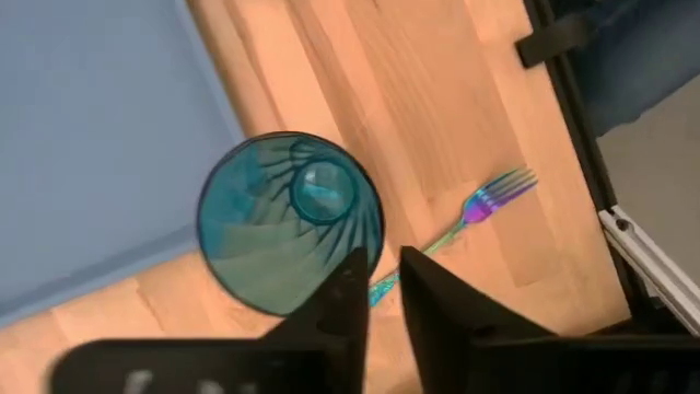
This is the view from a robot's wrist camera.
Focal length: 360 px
Q1. How far is it, along the gripper's heading, from the fingertips to the blue-handled fork seen at <481, 206>? Report lengths in m.
A1. 0.200

Q2. gripper has to go left to reach the blue-handled fork seen at <481, 206>? Answer yes or no.
A2. no

